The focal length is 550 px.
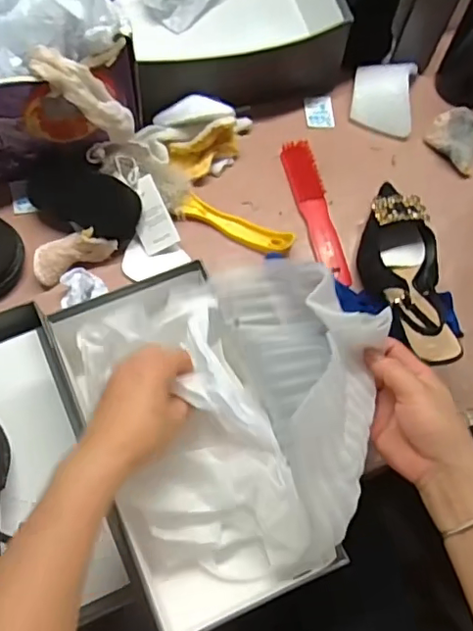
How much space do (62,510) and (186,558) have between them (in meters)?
0.195

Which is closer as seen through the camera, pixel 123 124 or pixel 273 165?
pixel 123 124

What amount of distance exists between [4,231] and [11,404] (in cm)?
18.5

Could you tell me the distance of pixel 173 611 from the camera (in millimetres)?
476

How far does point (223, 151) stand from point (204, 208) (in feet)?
0.241

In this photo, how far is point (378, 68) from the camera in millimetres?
700

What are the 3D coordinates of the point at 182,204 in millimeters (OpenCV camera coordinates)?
(-61, -125, 634)

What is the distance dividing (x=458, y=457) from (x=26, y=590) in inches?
12.21

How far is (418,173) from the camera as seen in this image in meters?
0.682

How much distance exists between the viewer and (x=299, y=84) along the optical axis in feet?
2.367

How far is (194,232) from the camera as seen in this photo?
63.5 cm

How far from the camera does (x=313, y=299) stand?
462 mm

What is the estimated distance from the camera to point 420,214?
60.8 centimetres

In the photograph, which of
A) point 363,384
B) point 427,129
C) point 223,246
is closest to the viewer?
point 363,384

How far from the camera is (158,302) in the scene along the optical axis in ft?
1.706

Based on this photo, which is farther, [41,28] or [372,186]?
[372,186]

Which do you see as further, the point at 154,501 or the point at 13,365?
the point at 13,365

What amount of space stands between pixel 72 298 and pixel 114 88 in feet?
0.734

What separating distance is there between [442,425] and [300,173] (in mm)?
365

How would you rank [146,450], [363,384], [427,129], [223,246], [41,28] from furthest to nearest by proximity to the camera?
1. [427,129]
2. [223,246]
3. [41,28]
4. [363,384]
5. [146,450]

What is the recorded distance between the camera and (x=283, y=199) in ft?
2.177

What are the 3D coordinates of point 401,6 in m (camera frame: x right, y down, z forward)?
(0.189, -0.355, 0.671)

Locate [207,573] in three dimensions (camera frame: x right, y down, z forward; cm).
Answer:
(-2.7, 23.7, 48.8)
